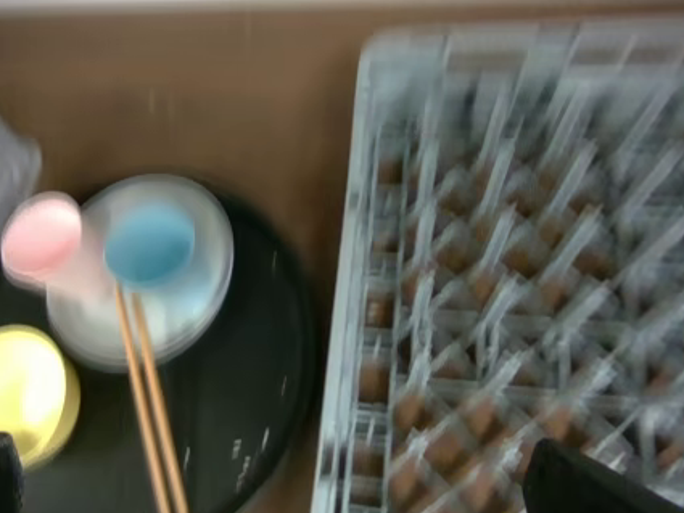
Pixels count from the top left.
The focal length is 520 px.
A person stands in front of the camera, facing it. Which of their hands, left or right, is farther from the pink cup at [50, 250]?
Left.
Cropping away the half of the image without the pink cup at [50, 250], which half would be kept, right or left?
Left.
